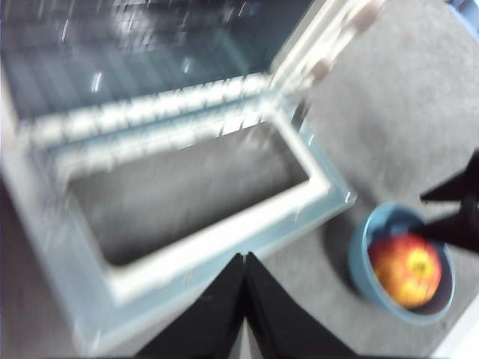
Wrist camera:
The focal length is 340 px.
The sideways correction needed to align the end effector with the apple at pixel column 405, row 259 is 16.4 cm right.
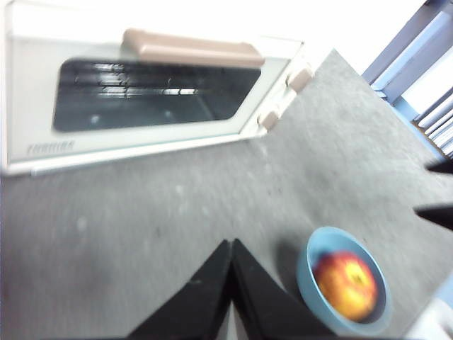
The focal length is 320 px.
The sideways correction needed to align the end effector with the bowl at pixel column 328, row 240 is 13.0 cm right.
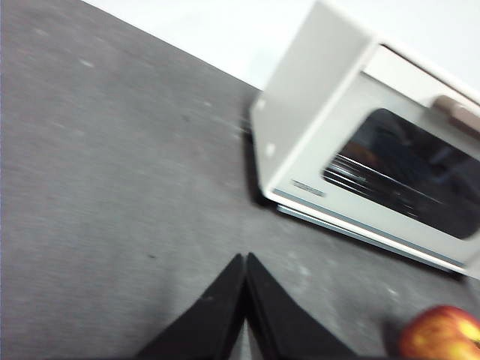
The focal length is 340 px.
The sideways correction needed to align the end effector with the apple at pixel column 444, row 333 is 16.1 cm right.
